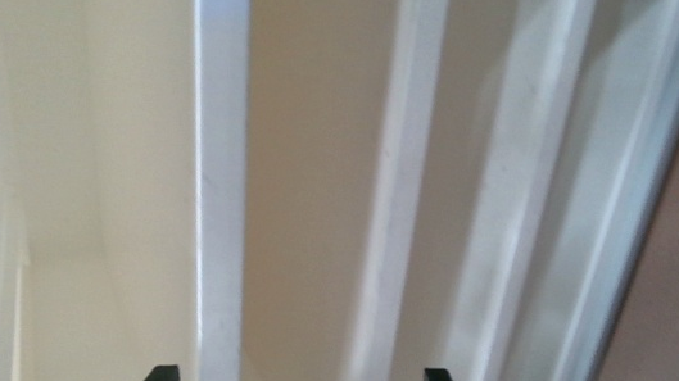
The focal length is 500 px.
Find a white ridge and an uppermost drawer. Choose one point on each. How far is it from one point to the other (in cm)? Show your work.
White ridge: at (221, 158), depth ≈ 12.5 cm
Uppermost drawer: at (85, 158), depth ≈ 40.6 cm
Difference across the image ≈ 17.7 cm
Depth difference = 40.6 − 12.5 = 28.1 cm
Total distance = √(difference across the image² + depth difference²) = √(17.7² + 28.1²) = 33.2 cm
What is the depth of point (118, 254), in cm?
38.8
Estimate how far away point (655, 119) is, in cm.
22.5
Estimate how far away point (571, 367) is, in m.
0.27
